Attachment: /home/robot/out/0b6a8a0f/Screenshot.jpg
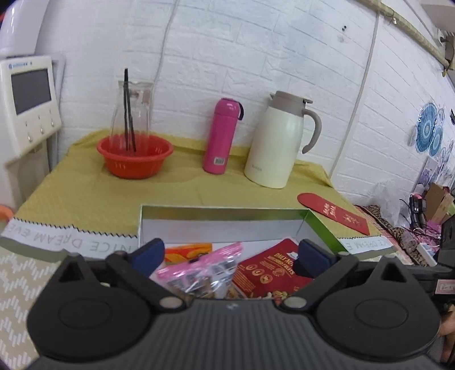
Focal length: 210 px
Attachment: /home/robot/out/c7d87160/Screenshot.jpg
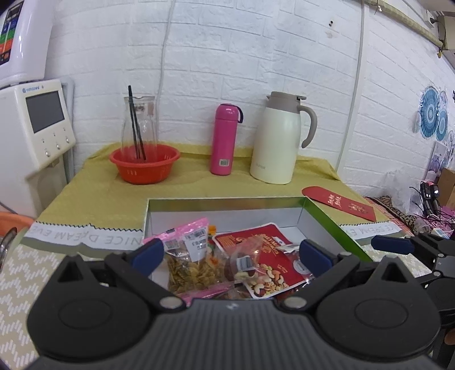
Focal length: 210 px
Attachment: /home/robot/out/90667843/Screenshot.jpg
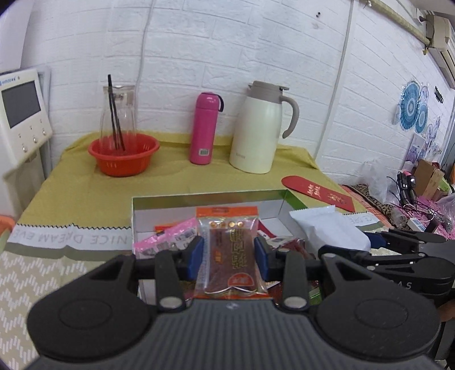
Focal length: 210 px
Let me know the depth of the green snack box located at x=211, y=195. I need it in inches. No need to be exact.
13
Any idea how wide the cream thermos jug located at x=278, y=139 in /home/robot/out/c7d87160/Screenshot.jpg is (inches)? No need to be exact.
6
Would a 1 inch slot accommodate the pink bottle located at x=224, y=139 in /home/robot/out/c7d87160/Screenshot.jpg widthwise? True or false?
false
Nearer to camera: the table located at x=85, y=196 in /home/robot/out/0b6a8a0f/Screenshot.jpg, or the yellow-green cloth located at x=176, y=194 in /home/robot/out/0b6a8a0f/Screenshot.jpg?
table
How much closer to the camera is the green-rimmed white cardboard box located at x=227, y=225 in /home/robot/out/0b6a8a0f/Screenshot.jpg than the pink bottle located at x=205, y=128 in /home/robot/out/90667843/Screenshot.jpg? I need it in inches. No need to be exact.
9
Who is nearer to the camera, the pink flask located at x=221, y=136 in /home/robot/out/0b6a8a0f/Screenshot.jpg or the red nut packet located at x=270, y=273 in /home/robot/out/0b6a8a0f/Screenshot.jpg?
red nut packet
